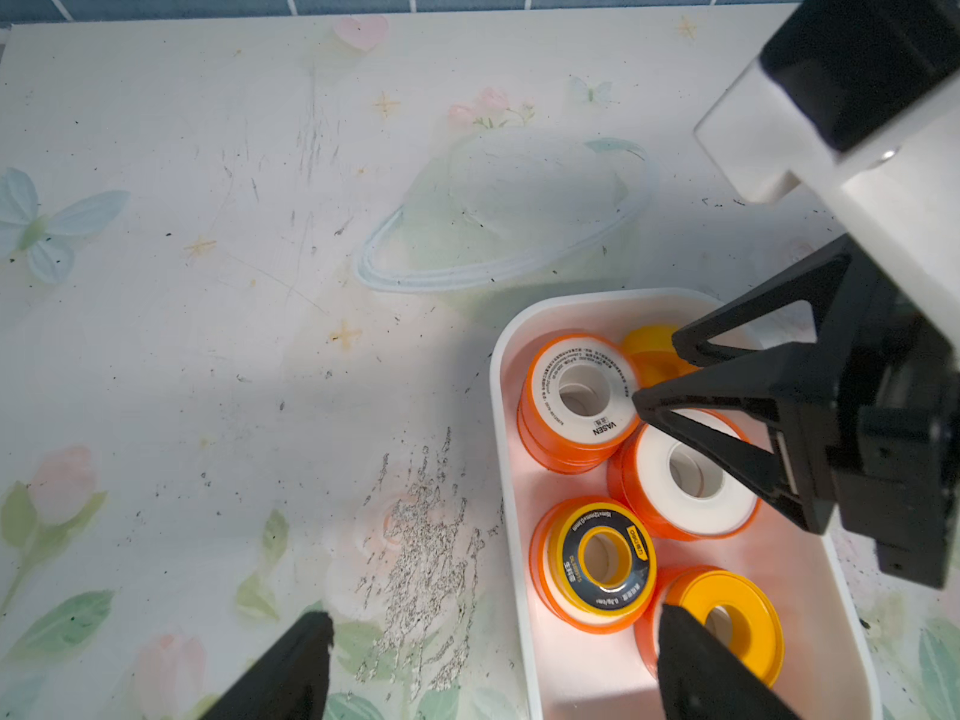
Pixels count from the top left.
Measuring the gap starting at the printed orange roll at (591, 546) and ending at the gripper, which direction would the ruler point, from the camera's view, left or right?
left
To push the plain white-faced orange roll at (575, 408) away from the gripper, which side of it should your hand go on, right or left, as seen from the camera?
left
